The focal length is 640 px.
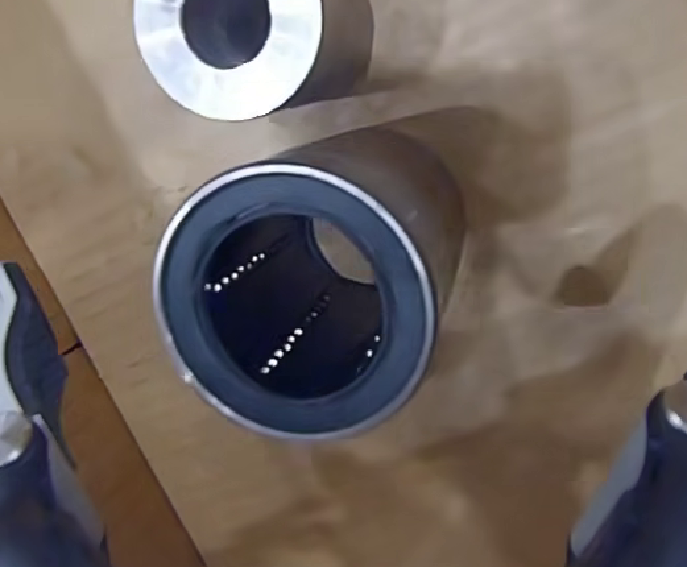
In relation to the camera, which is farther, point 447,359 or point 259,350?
point 447,359

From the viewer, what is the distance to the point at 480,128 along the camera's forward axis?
15.6 centimetres

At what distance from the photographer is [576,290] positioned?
0.534 ft

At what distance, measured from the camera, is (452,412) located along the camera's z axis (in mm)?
183

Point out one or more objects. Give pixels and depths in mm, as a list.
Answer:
- steel sleeve [252,16]: 119 mm
- bearing [294,307]: 145 mm

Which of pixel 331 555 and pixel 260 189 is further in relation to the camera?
pixel 331 555

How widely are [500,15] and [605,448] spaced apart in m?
0.120

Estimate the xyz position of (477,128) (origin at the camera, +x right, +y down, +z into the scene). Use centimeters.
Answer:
(3.3, -3.9, 15.6)

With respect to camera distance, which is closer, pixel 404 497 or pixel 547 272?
pixel 547 272

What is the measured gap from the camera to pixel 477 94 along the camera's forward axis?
0.502ft

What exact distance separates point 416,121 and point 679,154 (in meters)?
0.065

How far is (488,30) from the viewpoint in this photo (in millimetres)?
147

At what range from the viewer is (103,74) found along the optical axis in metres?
0.176

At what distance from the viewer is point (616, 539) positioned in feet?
0.238

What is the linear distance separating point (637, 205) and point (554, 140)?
0.026 m

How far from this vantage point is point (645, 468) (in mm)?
79

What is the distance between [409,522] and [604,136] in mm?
127

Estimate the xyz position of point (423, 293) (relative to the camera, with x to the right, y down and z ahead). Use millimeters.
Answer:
(12, 1, 102)
